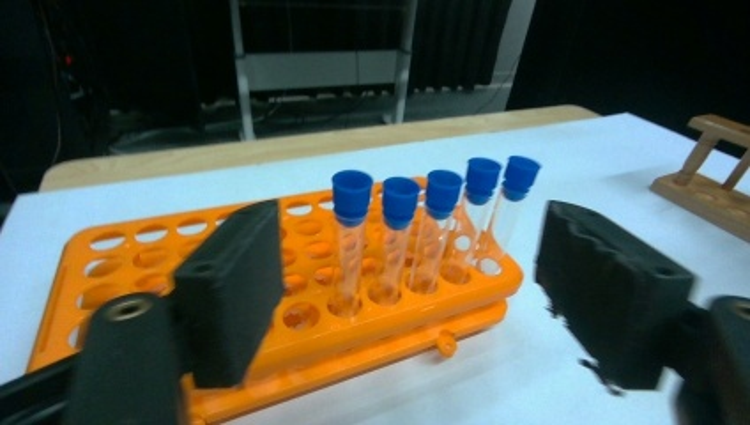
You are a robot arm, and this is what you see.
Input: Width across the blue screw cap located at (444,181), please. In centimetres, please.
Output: 1.3 centimetres
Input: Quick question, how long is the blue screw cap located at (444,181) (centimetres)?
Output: 2.3 centimetres
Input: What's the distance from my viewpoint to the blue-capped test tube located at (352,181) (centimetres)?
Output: 15.8 centimetres
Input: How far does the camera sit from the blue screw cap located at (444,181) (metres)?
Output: 0.177 metres
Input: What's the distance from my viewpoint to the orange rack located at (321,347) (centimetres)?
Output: 18.3 centimetres
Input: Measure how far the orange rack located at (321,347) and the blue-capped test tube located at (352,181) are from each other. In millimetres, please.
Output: 83 millimetres
